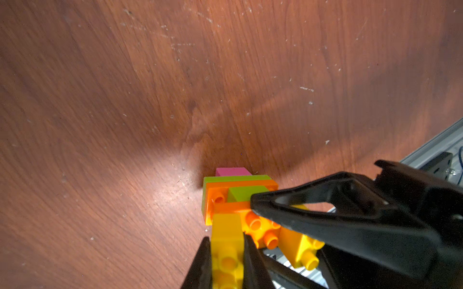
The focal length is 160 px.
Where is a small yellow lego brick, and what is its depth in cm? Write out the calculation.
Pixel: (227, 238)
Edges: (211, 251), (243, 251)
Apparent size = 243 - 211 = 32 px
Physical size ≈ 1.4 cm
Depth = focal length · physical size / apparent size = 160 · 1.4 / 32 = 7.0 cm
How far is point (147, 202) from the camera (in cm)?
14.9
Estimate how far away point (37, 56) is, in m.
0.101
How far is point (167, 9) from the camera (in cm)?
11.5
